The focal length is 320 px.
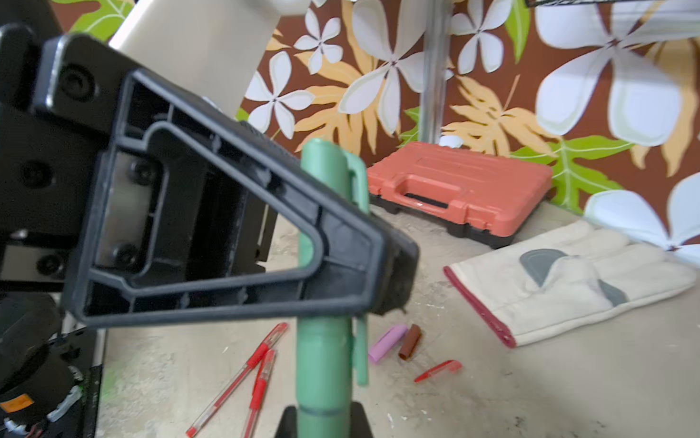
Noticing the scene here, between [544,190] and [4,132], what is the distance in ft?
1.984

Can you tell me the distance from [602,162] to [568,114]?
0.281 feet

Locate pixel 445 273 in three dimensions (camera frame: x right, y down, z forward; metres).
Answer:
(0.126, 0.071, 0.449)

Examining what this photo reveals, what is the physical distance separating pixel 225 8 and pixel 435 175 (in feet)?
1.611

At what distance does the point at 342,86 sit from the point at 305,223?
2.130ft

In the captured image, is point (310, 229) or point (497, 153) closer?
point (310, 229)

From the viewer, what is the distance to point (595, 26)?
50.7 centimetres

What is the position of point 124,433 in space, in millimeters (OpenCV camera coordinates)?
(-229, 203, 286)

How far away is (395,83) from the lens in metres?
0.731

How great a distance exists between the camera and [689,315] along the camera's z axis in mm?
385

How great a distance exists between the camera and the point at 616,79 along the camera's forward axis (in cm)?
50.4

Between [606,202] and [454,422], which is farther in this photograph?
[606,202]

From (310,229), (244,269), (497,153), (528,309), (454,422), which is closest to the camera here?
(310,229)

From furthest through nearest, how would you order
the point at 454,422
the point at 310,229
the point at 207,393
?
the point at 207,393 → the point at 454,422 → the point at 310,229

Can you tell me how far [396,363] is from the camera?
0.344 m

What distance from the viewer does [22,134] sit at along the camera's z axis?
68 mm

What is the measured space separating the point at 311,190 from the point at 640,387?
40.2cm

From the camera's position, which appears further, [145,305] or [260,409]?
[260,409]

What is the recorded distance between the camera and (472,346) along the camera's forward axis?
0.359 meters

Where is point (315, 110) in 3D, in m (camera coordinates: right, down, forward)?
(-0.073, -0.202, 0.658)

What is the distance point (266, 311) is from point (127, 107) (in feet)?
0.201

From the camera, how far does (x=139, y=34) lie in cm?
9.5

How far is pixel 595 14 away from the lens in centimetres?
50.3
